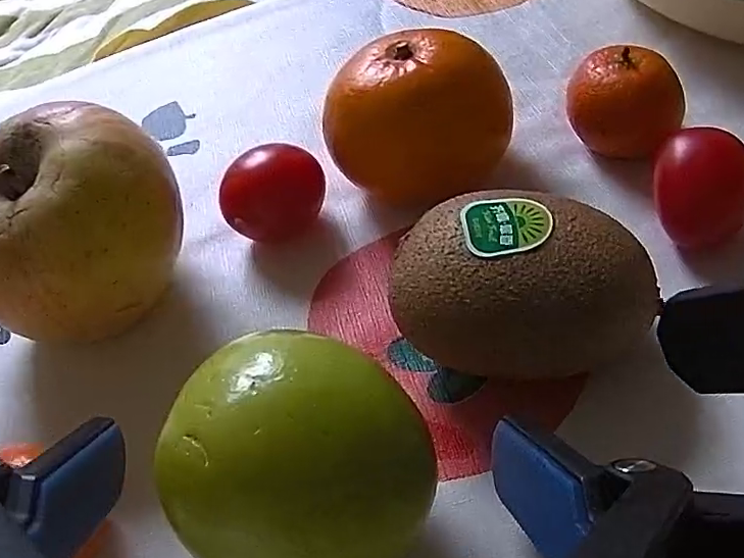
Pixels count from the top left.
If a robot sorting these two by position mixed up its rule and ordered them left-to-right instead of right-to-left, which comes first, the big green fruit @ (296, 459) or the orange @ (420, 109)? Answer in JSON. Answer: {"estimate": "the big green fruit"}
If the big green fruit @ (296, 459) were shoved sideways into the orange @ (420, 109), which side of the big green fruit @ (296, 459) would take the hit, right or left, as the camera sees it? Answer in JSON. Answer: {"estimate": "right"}
